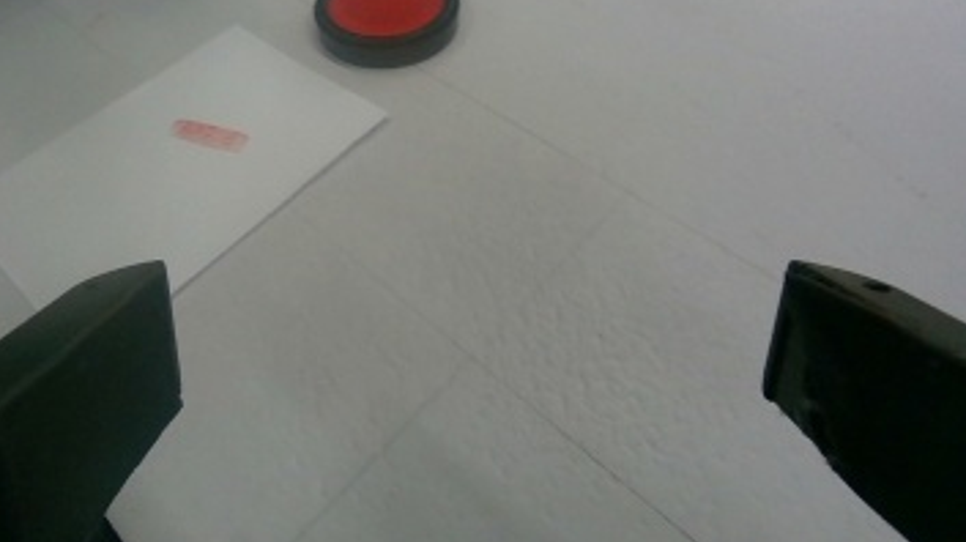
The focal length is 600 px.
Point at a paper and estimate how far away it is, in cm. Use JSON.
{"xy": [157, 184], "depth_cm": 23.9}
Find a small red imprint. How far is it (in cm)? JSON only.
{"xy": [201, 132], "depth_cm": 25.4}
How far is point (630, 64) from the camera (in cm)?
26.8
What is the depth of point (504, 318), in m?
0.199
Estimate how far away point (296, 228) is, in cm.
22.3
